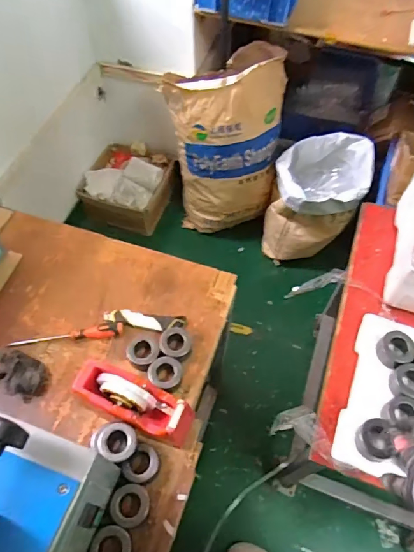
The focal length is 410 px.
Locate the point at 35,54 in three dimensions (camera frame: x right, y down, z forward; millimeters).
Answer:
(-519, -669, 1252)

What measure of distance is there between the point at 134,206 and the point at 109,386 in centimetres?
99.3

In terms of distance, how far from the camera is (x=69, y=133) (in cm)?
149.8

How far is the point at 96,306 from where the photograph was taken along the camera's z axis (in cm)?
86.6

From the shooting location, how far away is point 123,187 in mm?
1636

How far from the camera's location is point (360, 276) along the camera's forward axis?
85.5cm

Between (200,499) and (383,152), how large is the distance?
1.31 meters

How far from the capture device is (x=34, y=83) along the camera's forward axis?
1279mm

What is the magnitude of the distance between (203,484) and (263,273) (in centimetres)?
82.2

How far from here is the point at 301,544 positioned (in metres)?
1.20

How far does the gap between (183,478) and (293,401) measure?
0.75 m

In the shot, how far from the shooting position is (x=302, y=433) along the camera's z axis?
28.21 inches

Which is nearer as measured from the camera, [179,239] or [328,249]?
[328,249]

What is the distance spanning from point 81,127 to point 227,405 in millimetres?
1137

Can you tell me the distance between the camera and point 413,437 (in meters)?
0.55

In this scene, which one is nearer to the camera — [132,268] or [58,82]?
[132,268]

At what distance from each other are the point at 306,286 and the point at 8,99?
99.9 centimetres

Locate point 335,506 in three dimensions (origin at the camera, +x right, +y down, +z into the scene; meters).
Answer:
(0.381, 0.681, 1.224)

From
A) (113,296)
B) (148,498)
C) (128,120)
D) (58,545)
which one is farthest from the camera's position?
(128,120)

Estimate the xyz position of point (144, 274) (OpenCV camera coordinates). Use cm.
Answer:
(-13.5, -0.3, 90.0)

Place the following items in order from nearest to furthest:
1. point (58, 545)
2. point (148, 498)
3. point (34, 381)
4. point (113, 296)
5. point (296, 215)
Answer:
1. point (58, 545)
2. point (148, 498)
3. point (34, 381)
4. point (113, 296)
5. point (296, 215)

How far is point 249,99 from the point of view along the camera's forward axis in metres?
1.30

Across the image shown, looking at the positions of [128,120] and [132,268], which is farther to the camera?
[128,120]
